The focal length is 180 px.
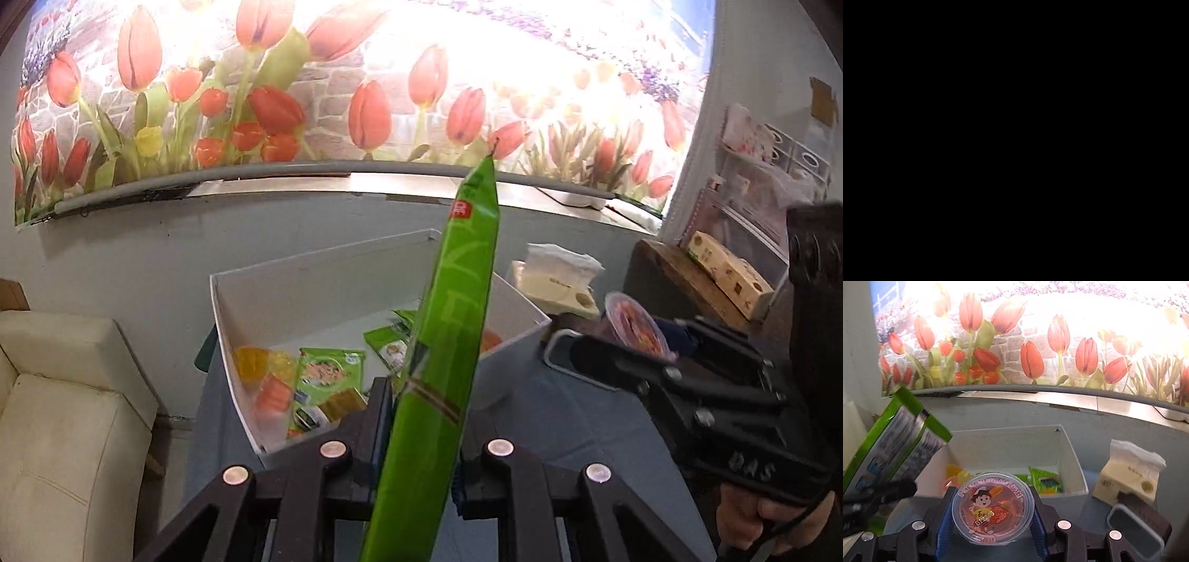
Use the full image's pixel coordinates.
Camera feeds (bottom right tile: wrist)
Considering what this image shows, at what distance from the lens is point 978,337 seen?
45.9 cm

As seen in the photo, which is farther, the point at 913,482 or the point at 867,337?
the point at 867,337

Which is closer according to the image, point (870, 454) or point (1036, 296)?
point (870, 454)

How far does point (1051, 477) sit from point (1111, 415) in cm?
24.2

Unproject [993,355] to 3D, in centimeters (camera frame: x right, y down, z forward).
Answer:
(-5.8, -18.8, 47.3)

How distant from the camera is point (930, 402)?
698mm

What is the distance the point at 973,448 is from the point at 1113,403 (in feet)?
1.432

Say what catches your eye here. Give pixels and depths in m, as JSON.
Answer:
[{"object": "jelly cup", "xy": [993, 508], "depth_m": 0.092}, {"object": "white box", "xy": [1076, 471], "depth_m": 0.276}]

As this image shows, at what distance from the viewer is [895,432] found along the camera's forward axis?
11.9 cm

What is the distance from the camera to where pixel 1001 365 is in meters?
0.480

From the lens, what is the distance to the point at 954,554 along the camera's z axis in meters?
0.235

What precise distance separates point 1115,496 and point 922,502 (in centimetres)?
36.1

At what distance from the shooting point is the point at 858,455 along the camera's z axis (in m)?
0.100

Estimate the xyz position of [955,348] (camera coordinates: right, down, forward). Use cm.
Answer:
(-18.0, -23.3, 49.7)

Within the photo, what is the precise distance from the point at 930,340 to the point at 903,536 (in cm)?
60.4

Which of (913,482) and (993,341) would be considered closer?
(913,482)

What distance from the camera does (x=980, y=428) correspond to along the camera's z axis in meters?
0.644

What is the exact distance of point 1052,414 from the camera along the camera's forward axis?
1.677 feet
